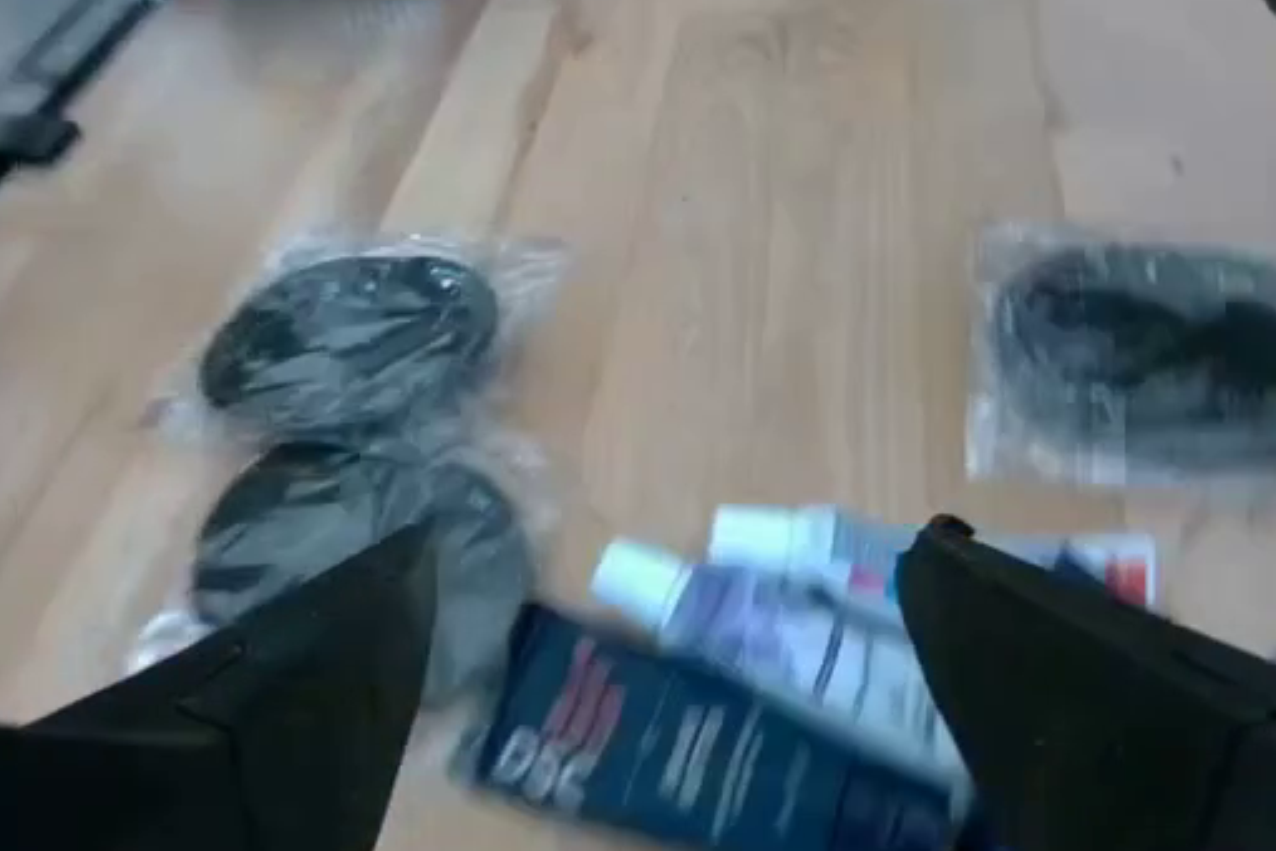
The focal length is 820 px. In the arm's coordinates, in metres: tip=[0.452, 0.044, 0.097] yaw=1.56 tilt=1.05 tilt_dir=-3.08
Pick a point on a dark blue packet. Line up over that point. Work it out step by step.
Dark blue packet: at (655, 741)
Spot straight below the gripper: (678, 738)
Gap right in the image ≈ -0.005 m
Gap up in the image ≈ 0.001 m
Image right, in the arm's axes = (cos(yaw), sin(yaw)) = (cos(1.56), sin(1.56)) = (0.011, 1.000)
Image up, in the arm's axes = (-sin(yaw), cos(yaw)) = (-1.000, 0.011)
Move = gap right × image right + gap up × image up = -0.005 × (0.011, 1.000) + 0.001 × (-1.000, 0.011) = (-0.001, -0.005) m
New position = tip + move = (0.452, 0.044) + (-0.001, -0.005) = (0.451, 0.039) m
Length of the move = √((-0.001)² + (-0.005)²) = 0.005 m
Lined up before moving (within 0.02 m)? 0.005 < 0.02, so yes
